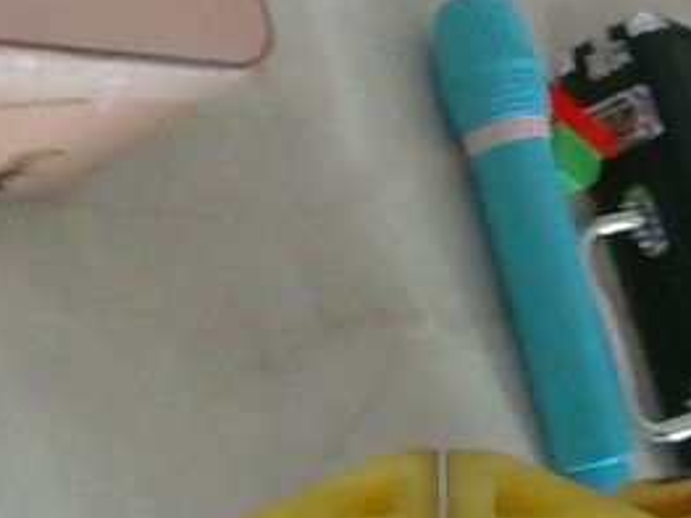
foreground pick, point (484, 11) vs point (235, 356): Point (235, 356).
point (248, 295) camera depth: 333 mm.
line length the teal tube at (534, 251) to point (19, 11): 262 mm.
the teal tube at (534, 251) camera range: 416 mm.
